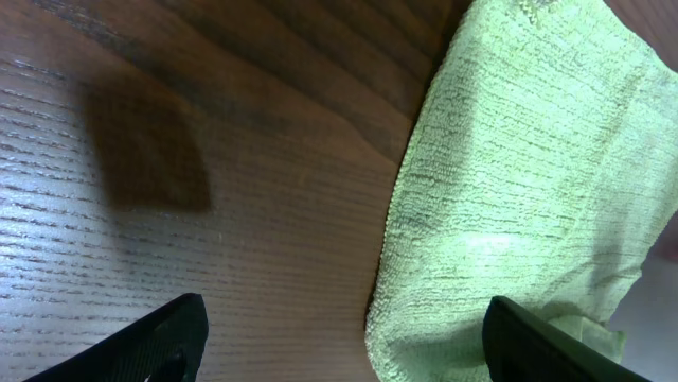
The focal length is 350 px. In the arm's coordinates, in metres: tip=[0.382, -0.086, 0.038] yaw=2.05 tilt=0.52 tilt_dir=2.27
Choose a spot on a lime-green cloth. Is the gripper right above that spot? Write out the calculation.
Lime-green cloth: pixel (535, 192)
Spot straight below the gripper: (278, 239)
Gap right in the picture: about 0.152 m
Gap up in the picture: about -0.004 m
Picture right, in the arm's axes = (cos(yaw), sin(yaw)) = (cos(2.05), sin(2.05)) = (-0.461, 0.887)
Picture up, in the arm's axes = (-sin(yaw), cos(yaw)) = (-0.887, -0.461)
Move = gap right * picture right + gap up * picture up = 0.152 * (-0.461, 0.887) + (-0.004) * (-0.887, -0.461) = (-0.067, 0.137) m
Goal = tip + move = (0.382, -0.086) + (-0.067, 0.137) = (0.315, 0.051) m
Length of the move = sqrt((-0.067)^2 + 0.137^2) = 0.153 m
Lined up (within 0.02 m)? 0.153 >= 0.02, so no
